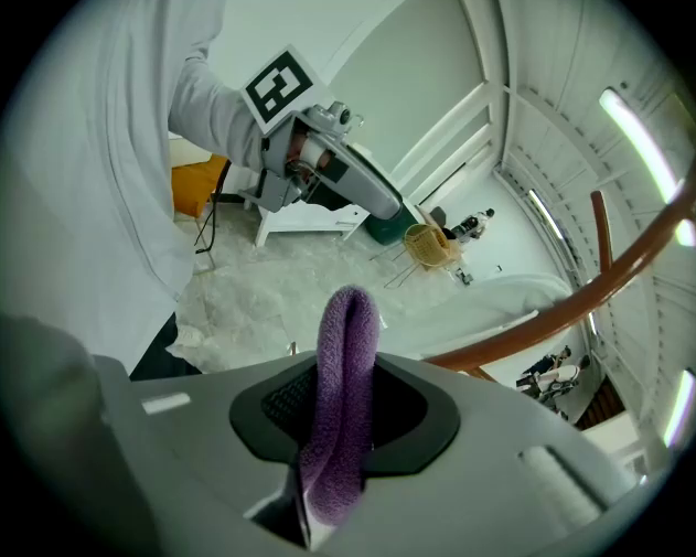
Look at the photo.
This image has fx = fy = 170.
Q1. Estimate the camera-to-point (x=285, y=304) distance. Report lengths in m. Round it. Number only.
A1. 1.1

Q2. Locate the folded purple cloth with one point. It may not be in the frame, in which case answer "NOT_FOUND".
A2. (x=342, y=403)

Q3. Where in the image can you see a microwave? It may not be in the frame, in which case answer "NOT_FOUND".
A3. NOT_FOUND

